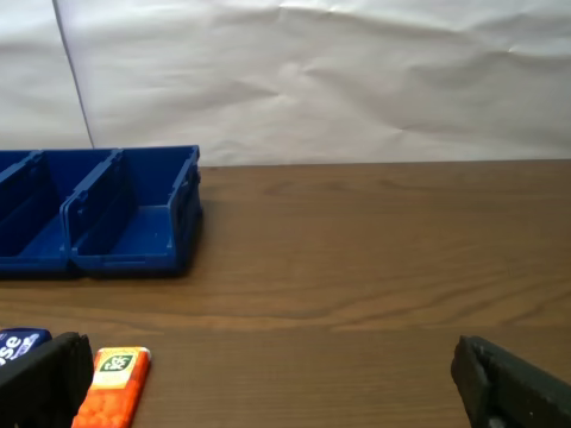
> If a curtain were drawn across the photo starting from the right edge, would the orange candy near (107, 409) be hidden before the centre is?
no
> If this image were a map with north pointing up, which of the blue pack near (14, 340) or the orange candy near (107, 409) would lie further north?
the blue pack
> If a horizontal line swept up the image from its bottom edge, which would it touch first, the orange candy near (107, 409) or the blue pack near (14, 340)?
the orange candy
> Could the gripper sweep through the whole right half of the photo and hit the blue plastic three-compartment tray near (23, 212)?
no
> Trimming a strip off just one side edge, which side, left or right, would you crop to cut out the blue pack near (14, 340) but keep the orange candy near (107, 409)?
left
